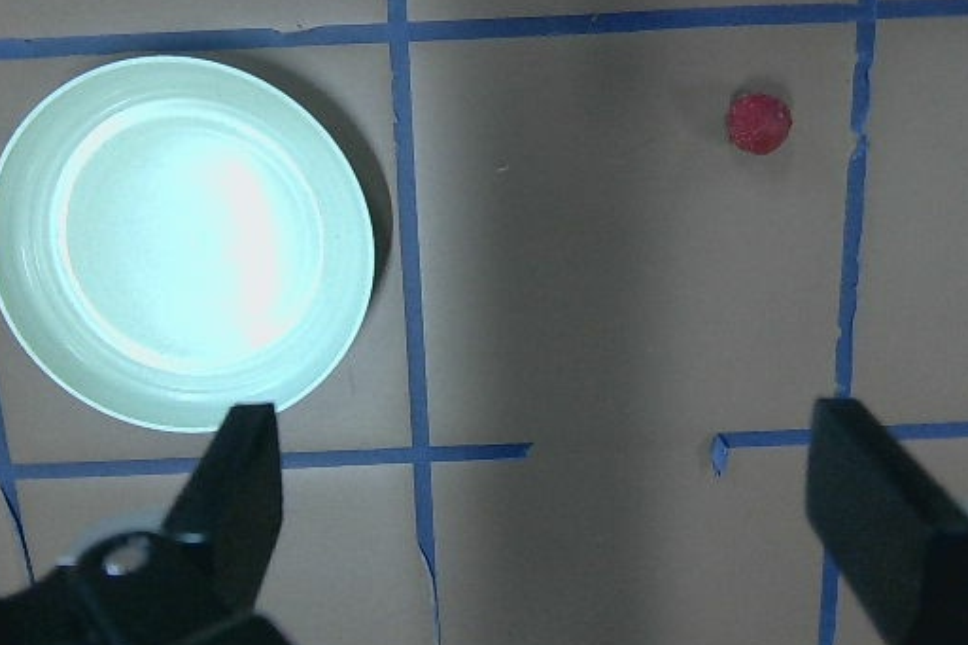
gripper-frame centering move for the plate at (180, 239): 17.7 centimeters to the left and 4.0 centimeters down
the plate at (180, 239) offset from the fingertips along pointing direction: 30.6 centimeters
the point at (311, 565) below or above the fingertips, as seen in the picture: below
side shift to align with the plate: 17.7 centimeters to the left
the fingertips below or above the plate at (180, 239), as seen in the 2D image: below
